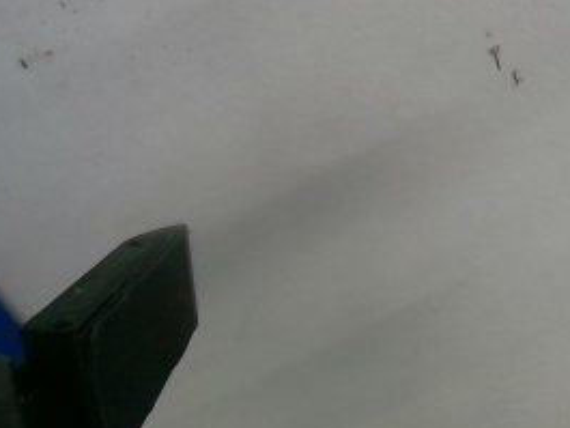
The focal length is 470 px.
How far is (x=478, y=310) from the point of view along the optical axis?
0.166m

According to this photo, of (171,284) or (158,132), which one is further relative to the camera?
(158,132)

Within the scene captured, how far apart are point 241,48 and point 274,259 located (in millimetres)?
69

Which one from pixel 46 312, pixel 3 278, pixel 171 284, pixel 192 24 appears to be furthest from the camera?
pixel 3 278

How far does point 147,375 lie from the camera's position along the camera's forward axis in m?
0.080

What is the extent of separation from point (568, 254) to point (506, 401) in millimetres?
64

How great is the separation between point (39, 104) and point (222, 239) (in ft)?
0.225

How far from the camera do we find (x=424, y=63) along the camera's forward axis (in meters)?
0.145

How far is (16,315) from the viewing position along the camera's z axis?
0.169 metres

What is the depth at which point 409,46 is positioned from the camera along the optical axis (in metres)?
0.144

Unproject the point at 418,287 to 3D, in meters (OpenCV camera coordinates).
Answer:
(0.048, 0.026, 0.164)

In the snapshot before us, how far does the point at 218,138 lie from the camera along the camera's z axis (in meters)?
0.153

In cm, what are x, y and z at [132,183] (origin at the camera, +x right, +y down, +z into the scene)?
(-4.8, -1.0, 15.7)

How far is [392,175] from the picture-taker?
154mm

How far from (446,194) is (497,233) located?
0.025m

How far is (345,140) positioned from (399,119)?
0.019 metres

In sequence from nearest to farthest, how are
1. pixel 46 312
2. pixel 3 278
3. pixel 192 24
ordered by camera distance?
pixel 46 312, pixel 192 24, pixel 3 278

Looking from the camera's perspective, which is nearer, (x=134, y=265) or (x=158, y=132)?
(x=134, y=265)

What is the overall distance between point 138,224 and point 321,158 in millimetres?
64

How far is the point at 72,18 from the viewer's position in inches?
5.71

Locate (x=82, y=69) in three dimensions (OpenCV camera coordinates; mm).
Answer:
(-60, -43, 149)

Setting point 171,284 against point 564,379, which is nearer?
point 171,284

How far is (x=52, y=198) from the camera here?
159mm
